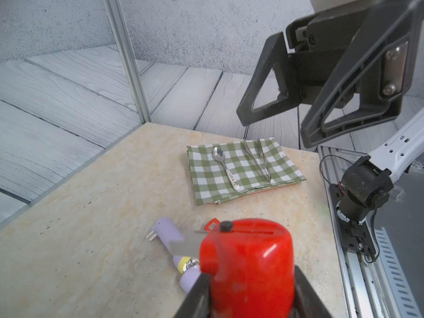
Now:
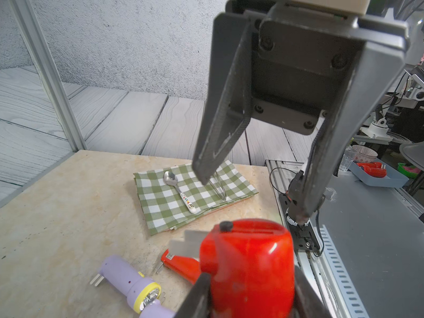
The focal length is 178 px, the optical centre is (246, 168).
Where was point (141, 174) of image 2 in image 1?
[193, 147]
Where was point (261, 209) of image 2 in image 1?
[307, 197]
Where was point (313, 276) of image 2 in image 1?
[363, 283]
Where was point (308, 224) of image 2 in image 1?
[363, 223]
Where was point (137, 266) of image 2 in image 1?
[184, 231]
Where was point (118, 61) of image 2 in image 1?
[180, 36]
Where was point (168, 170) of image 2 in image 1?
[217, 146]
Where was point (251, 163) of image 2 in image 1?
[300, 148]
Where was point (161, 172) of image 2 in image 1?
[210, 147]
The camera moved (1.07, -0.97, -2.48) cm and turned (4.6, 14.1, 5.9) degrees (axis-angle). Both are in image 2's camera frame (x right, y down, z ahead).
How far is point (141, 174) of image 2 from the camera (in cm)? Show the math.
Same point in image 1: (193, 147)
Lens distortion: small
Without the rotation = (193, 147) rotated by (-4.6, -14.1, -5.9) degrees = (139, 168)
Disparity in y = 168 - 174 = -6 px, too small to triangulate
Depth by eye ≈ 51.6 cm
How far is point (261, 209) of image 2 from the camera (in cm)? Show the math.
Same point in image 1: (307, 197)
Lens distortion: small
Without the rotation = (307, 197) rotated by (-4.6, -14.1, -5.9) degrees = (265, 206)
Disparity in x = 265 - 261 = 4 px, too small to triangulate
Depth by eye ≈ 53.2 cm
